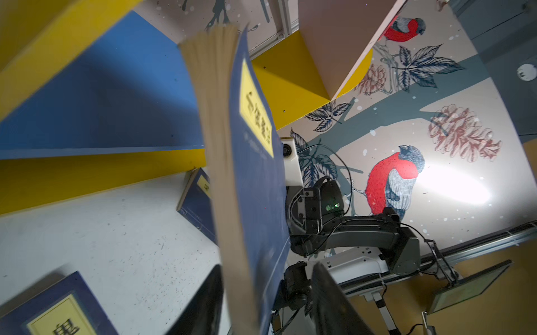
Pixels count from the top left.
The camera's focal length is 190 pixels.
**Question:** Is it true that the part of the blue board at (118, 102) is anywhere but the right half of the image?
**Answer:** yes

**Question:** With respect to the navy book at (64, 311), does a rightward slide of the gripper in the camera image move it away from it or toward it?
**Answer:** away from it

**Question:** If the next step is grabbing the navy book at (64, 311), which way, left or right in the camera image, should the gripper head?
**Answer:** left

